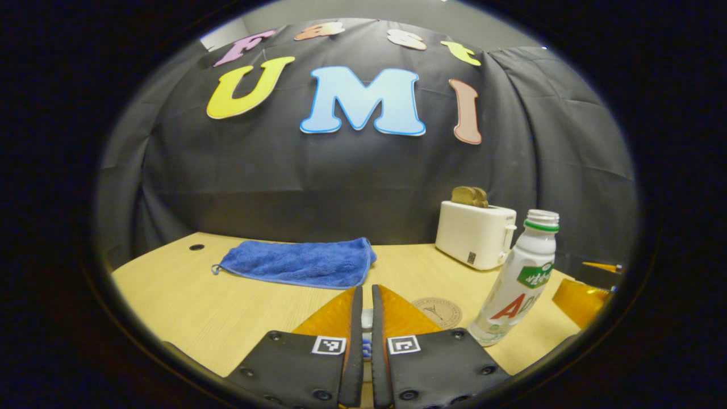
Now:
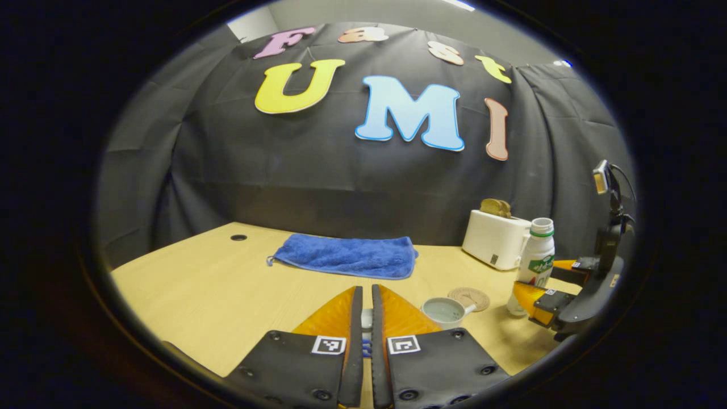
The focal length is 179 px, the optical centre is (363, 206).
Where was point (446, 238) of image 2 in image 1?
[416, 235]
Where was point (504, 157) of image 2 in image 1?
[477, 140]
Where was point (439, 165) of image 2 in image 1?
[399, 154]
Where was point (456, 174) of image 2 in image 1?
[421, 162]
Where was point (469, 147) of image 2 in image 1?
[433, 131]
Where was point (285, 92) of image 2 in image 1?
[234, 95]
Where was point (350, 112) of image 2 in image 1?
[298, 107]
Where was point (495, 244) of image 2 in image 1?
[472, 239]
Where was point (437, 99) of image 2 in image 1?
[391, 83]
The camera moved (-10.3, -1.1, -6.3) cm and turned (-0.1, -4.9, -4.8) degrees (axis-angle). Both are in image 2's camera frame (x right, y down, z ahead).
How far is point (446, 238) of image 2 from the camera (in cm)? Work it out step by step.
Match in image 1: (416, 235)
Lens distortion: too large to triangulate
Depth: about 63.8 cm
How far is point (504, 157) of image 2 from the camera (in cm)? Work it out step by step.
Match in image 1: (477, 140)
Lens distortion: too large to triangulate
Depth: about 57.7 cm
